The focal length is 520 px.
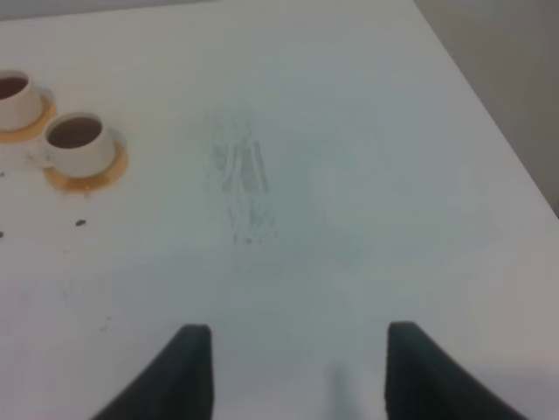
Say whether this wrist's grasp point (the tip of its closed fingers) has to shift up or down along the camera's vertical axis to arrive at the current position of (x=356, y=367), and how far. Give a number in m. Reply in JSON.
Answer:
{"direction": "down", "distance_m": 0.077}

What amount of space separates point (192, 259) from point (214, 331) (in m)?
0.068

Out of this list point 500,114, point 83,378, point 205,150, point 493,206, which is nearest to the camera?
point 83,378

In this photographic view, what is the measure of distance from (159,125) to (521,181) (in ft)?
1.154

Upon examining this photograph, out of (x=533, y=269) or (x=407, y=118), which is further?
(x=407, y=118)

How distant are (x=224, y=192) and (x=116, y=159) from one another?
10.8cm

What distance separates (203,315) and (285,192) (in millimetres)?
139

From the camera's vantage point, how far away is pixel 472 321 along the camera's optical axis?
0.394m

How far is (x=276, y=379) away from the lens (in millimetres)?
366

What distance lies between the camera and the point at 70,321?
15.51 inches

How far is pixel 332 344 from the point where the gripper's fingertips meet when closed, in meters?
0.272

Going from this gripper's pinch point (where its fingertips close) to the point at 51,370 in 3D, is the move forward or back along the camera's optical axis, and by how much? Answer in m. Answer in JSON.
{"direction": "back", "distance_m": 0.024}

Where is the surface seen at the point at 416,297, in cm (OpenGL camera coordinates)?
(10.7, -6.5, -40.6)

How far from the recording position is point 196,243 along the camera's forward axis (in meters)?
0.440

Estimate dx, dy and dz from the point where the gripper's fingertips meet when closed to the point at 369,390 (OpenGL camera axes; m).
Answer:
(0.058, -0.090, -0.241)

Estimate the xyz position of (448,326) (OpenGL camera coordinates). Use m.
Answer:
(0.126, -0.083, -0.391)

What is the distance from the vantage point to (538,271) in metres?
0.422

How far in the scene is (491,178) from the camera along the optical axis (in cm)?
48.7

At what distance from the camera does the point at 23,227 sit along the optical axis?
0.450 metres

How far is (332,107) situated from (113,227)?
0.835ft

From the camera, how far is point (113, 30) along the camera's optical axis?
0.647 metres

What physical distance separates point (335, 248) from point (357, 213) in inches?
1.75

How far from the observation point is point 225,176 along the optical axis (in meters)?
0.491

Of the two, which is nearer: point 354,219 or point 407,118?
point 354,219

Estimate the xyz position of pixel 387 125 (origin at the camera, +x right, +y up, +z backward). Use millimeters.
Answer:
(111, 89, -535)

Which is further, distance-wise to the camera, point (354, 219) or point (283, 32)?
point (283, 32)

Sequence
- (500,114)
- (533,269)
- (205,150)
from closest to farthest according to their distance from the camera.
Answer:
1. (533,269)
2. (205,150)
3. (500,114)
